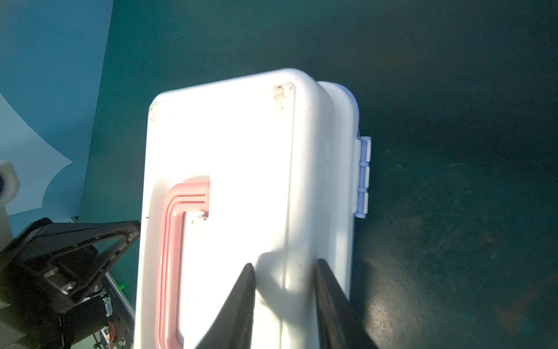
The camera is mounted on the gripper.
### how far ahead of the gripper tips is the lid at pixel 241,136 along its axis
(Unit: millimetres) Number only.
35

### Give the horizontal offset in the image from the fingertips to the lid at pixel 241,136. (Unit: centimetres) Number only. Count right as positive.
-1.8

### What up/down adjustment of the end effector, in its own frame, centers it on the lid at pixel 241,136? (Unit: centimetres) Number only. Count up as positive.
5.5

